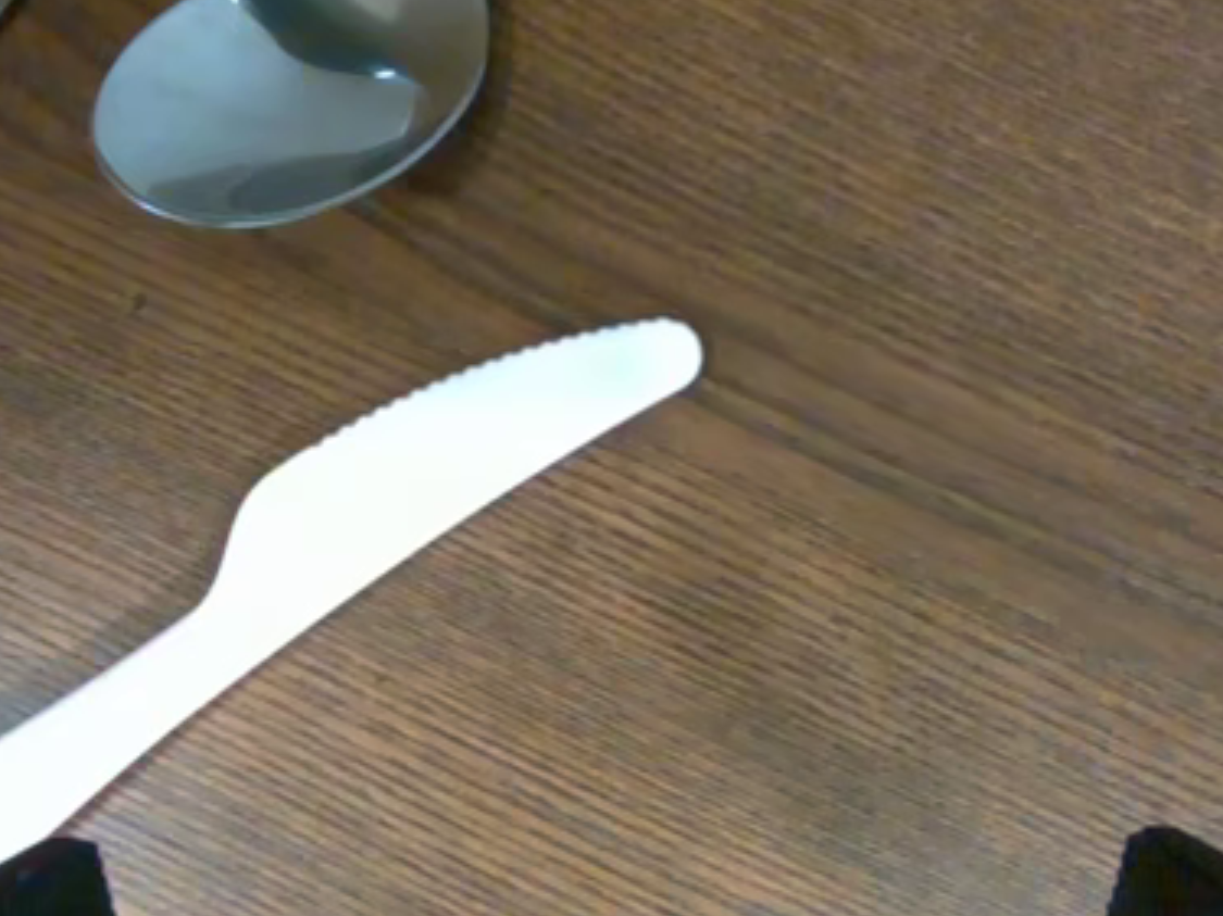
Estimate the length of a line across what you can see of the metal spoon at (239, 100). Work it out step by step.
True size ≈ 6.0 cm
Edges: (96, 148), (489, 17)
Apparent size = √((489 - 96)² + (148 - 17)²) = 414 px
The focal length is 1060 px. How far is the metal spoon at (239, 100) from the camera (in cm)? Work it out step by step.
Depth = focal length × true size / apparent size = 1060 × 6.0 / 414 = 15.4 cm
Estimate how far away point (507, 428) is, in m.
0.161
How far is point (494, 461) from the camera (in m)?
0.160
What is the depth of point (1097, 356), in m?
0.163
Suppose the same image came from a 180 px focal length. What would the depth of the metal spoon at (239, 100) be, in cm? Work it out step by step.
Depth = focal length × true size / apparent size = 180 × 6.0 / 414 = 2.6 cm
